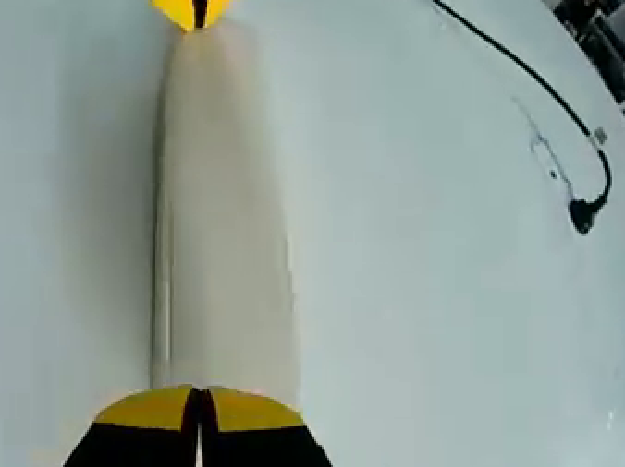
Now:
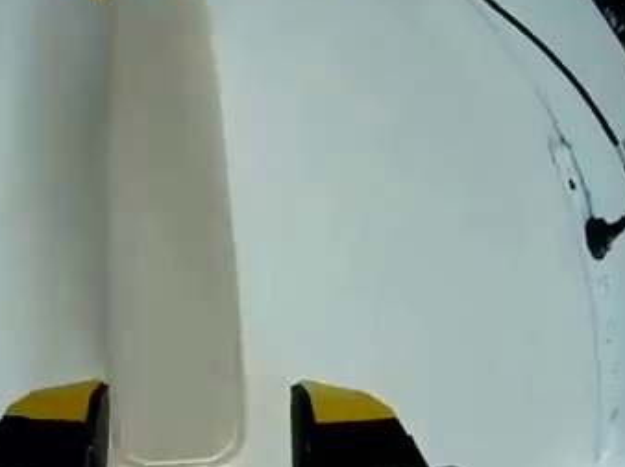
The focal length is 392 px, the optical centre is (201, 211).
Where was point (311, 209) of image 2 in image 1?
[347, 209]
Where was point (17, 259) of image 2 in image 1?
[83, 267]
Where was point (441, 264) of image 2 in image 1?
[456, 251]
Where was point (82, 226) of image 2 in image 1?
[148, 232]
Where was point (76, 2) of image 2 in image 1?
[111, 30]
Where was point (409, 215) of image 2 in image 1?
[425, 211]
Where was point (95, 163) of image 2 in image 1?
[153, 175]
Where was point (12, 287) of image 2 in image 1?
[79, 295]
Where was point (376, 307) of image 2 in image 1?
[411, 290]
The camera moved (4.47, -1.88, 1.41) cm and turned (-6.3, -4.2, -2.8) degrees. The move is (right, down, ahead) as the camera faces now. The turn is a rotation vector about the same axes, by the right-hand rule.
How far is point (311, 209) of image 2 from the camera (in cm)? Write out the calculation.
Match in image 1: (347, 209)
Lens distortion: too large to triangulate
Depth by eye: about 19.3 cm
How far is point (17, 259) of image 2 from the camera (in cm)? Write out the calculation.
Match in image 1: (83, 267)
Lens distortion: too large to triangulate
Depth by eye: about 17.3 cm
